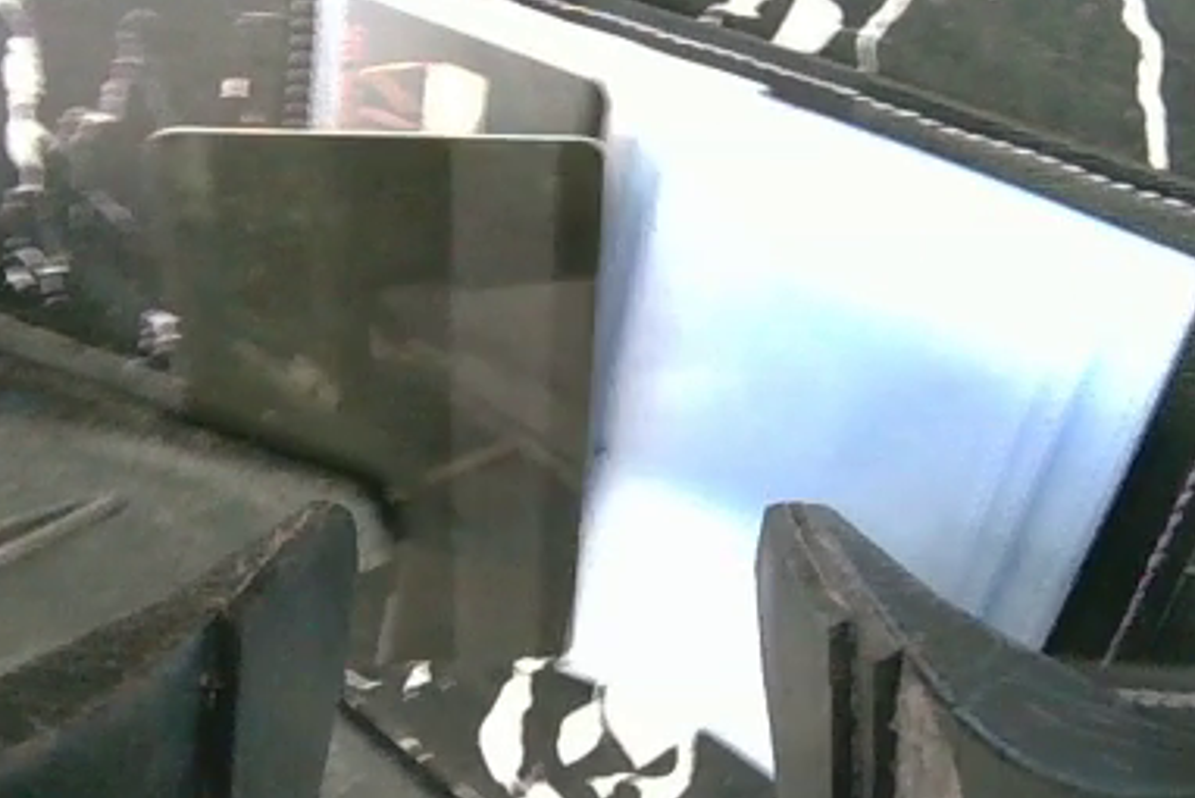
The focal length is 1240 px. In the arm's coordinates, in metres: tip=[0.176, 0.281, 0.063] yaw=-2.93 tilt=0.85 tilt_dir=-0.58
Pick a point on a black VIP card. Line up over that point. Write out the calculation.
Black VIP card: at (386, 295)
Spot straight below the gripper: (699, 449)
Error right in the image ≈ -0.027 m
Error up in the image ≈ 0.024 m
Image right, in the arm's axes = (cos(yaw), sin(yaw)) = (cos(-2.93), sin(-2.93)) = (-0.978, -0.210)
Image up, in the arm's axes = (-sin(yaw), cos(yaw)) = (0.210, -0.978)
Move = error right × image right + error up × image up = -0.027 × (-0.978, -0.210) + 0.024 × (0.210, -0.978) = (0.031, -0.018) m
Target = tip + move = (0.176, 0.281) + (0.031, -0.018) = (0.207, 0.263) m
Length of the move = √(0.031² + (-0.018)²) = 0.036 m
Lined up already (within 0.02 m)? 0.036 ≥ 0.02, so no
